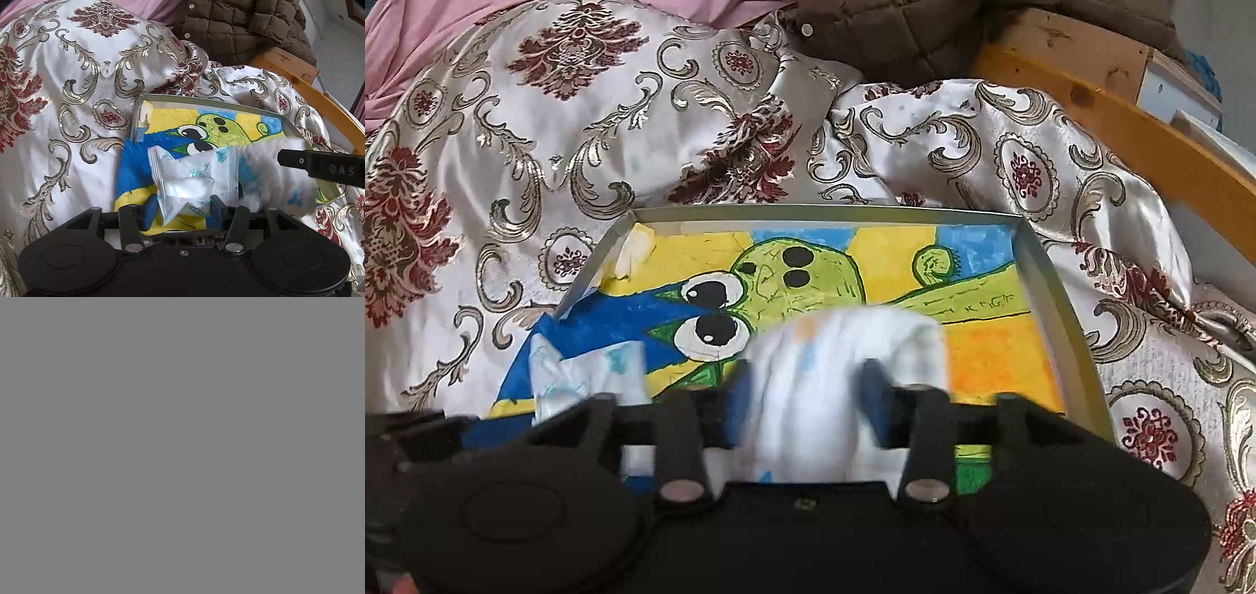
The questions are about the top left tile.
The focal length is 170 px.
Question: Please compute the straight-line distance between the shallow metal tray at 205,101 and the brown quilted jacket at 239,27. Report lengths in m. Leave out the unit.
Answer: 0.400

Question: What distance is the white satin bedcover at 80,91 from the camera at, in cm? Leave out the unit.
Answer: 22.1

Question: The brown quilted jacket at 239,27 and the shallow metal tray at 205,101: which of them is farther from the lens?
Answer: brown quilted jacket

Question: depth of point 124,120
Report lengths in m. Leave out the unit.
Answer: 0.264

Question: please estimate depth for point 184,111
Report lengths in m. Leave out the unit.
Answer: 0.321

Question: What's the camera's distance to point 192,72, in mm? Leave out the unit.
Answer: 375

